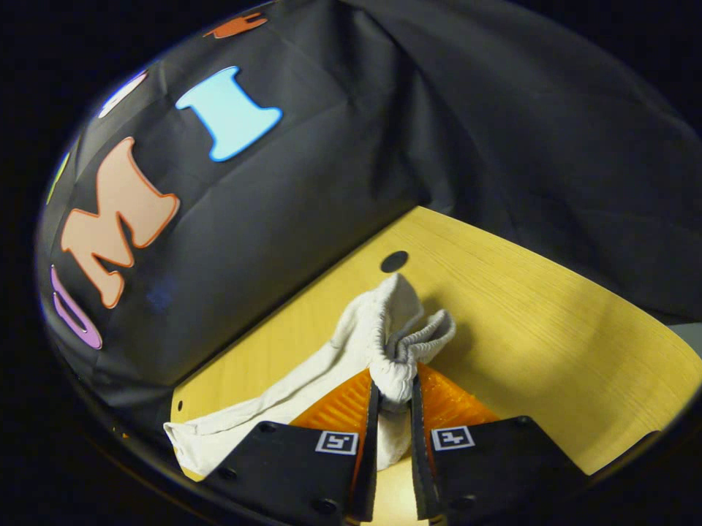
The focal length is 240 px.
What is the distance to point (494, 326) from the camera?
17.1 cm

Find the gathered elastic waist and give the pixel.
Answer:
(395, 336)

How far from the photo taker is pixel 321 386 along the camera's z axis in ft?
0.722

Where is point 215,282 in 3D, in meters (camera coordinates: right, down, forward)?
(-0.309, 0.046, 0.466)

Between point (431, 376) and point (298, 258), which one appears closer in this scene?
point (431, 376)

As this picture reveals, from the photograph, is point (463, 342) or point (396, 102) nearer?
point (463, 342)

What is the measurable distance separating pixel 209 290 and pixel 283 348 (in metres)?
0.262

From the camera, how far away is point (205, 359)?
51.6 centimetres

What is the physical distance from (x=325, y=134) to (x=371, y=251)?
28.8 centimetres

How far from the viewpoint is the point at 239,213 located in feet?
1.396

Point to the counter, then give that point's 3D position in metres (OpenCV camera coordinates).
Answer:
(542,321), at (0.157, 0.056, 0.141)

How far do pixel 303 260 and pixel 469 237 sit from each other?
1.127 ft

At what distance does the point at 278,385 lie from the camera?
253mm

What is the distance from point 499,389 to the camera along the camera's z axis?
125mm

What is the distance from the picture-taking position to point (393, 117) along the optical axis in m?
0.429

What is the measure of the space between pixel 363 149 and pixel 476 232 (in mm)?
305

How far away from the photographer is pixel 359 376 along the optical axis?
11.3cm

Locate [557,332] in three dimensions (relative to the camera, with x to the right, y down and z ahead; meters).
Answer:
(0.161, 0.063, 0.124)

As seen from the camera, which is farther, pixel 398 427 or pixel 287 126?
pixel 287 126
